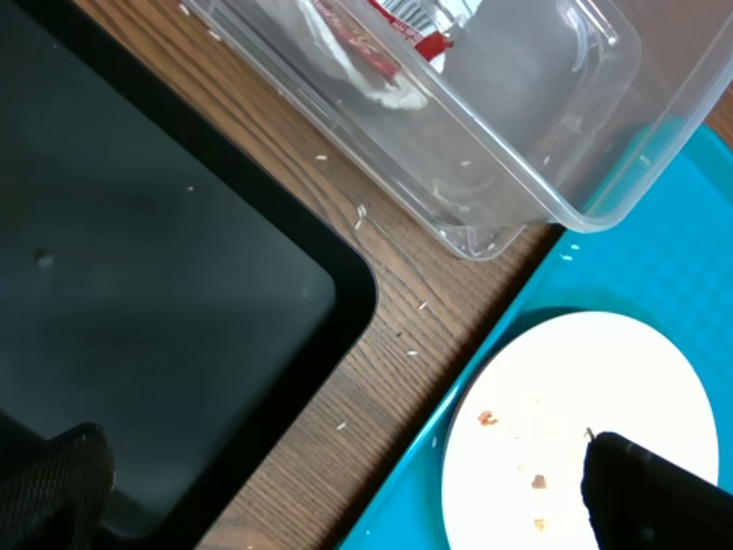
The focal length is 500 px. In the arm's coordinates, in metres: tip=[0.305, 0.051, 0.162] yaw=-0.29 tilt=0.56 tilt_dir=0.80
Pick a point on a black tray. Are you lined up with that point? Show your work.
Black tray: pixel (109, 284)
Spot straight below the gripper: (257, 350)
Offset right in the image ≈ -0.071 m
Offset up in the image ≈ 0.032 m
Image right, in the arm's axes = (cos(yaw), sin(yaw)) = (cos(-0.29), sin(-0.29)) = (0.958, -0.286)
Image up, in the arm's axes = (-sin(yaw), cos(yaw)) = (0.286, 0.958)
Move = offset right * image right + offset up * image up = -0.071 * (0.958, -0.286) + 0.032 * (0.286, 0.958) = (-0.059, 0.051) m
Goal = tip + move = (0.305, 0.051) + (-0.059, 0.051) = (0.246, 0.102) m
Length of the move = sqrt((-0.059)^2 + 0.051^2) = 0.078 m
Lined up (within 0.02 m)? 0.078 >= 0.02, so no
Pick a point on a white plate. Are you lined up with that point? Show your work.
White plate: pixel (590, 373)
Spot straight below the gripper: (257, 350)
Offset right in the image ≈ 0.198 m
Offset up in the image ≈ -0.017 m
Image right, in the arm's axes = (cos(yaw), sin(yaw)) = (cos(-0.29), sin(-0.29)) = (0.958, -0.286)
Image up, in the arm's axes = (-sin(yaw), cos(yaw)) = (0.286, 0.958)
Move = offset right * image right + offset up * image up = 0.198 * (0.958, -0.286) + (-0.017) * (0.286, 0.958) = (0.185, -0.073) m
Goal = tip + move = (0.305, 0.051) + (0.185, -0.073) = (0.490, -0.022) m
Length of the move = sqrt(0.185^2 + (-0.073)^2) = 0.199 m
Lined up (within 0.02 m)? 0.199 >= 0.02, so no
